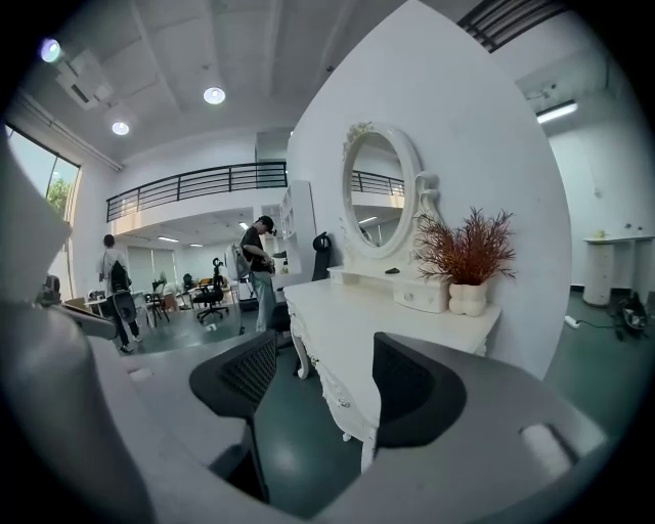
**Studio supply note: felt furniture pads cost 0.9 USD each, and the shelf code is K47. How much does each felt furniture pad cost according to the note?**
0.9 USD

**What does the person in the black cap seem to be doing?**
Standing and looking down at something in their hands

**Depth check: which is nearer the camera, the surface at column 279, row 273 or the surface at column 256, row 146? Tell me briefly.**
Going with the surface at column 279, row 273.

**Which one's further back, the surface at column 255, row 180 or the white pot located at column 468, row 299? Answer in a sentence.**
The farther one is the surface at column 255, row 180.

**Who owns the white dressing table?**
Can't tell from the photo

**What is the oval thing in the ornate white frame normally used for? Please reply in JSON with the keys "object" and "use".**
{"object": "mirror", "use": "seeing your own reflection, for example while grooming or putting on makeup"}

